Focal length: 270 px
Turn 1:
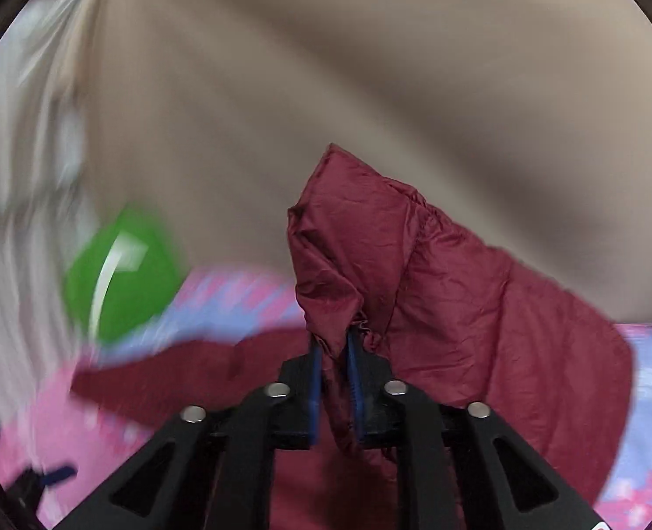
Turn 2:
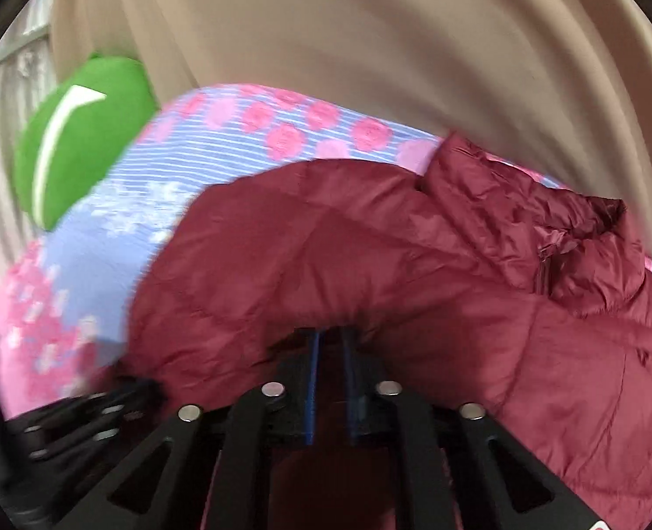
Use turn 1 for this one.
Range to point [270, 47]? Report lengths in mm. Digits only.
223
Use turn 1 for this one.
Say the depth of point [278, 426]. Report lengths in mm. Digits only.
68
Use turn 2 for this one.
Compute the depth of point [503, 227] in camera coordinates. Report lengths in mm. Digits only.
121
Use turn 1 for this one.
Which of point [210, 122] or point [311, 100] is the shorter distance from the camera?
point [311, 100]
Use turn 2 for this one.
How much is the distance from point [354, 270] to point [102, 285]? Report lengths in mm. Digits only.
231
